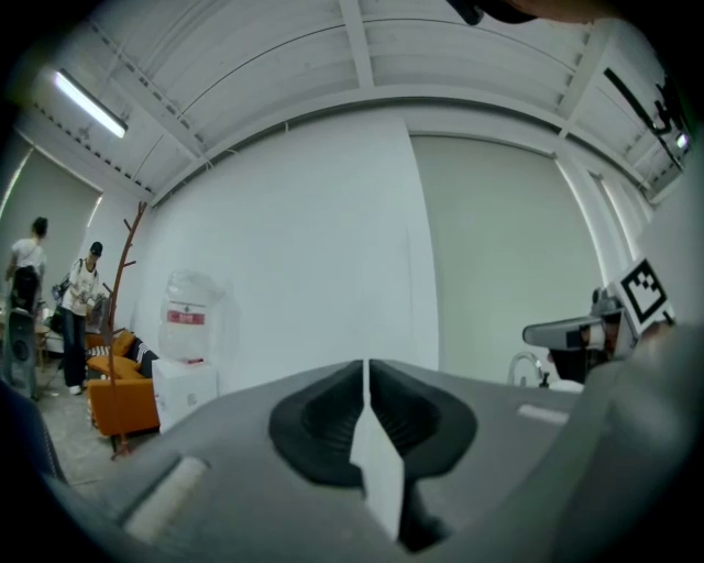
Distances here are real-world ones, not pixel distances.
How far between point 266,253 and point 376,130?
1378 millimetres

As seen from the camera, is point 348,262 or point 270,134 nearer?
point 348,262

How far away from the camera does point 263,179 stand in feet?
3.947

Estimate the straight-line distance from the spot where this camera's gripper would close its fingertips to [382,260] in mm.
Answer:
749

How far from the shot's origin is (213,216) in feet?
3.997

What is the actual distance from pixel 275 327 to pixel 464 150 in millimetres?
2039

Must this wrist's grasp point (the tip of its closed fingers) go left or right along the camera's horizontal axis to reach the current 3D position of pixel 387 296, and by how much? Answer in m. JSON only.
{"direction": "right", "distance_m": 0.143}

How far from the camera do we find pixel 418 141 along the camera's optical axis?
1218 mm

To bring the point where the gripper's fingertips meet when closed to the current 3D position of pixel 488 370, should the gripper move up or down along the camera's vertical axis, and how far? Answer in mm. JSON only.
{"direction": "down", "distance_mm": 448}

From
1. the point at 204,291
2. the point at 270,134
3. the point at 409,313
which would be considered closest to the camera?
the point at 409,313

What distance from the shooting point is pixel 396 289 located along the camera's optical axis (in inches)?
30.71

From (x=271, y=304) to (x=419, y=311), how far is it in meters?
0.780

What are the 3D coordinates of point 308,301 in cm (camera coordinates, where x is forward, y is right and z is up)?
(83.0, -24.4, -11.6)

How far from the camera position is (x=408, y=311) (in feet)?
2.435

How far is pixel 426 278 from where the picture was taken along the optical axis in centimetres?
77.5

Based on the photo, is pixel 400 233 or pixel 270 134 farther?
pixel 270 134

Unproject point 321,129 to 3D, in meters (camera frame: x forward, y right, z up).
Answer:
(1.293, -0.340, 1.491)

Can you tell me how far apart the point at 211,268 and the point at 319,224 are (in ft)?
3.026

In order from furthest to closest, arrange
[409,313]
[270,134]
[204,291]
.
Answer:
[270,134], [204,291], [409,313]

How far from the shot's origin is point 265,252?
0.969 meters

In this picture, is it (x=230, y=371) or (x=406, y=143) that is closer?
(x=230, y=371)

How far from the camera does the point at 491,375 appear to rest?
69.0 cm

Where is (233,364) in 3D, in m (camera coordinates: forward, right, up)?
(0.798, -0.733, -0.512)

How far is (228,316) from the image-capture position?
0.893m

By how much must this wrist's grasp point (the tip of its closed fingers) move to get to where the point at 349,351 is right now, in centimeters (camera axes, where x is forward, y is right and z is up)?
(62.2, -3.9, -28.1)

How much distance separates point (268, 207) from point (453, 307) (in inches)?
54.52

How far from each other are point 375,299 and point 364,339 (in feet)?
0.630
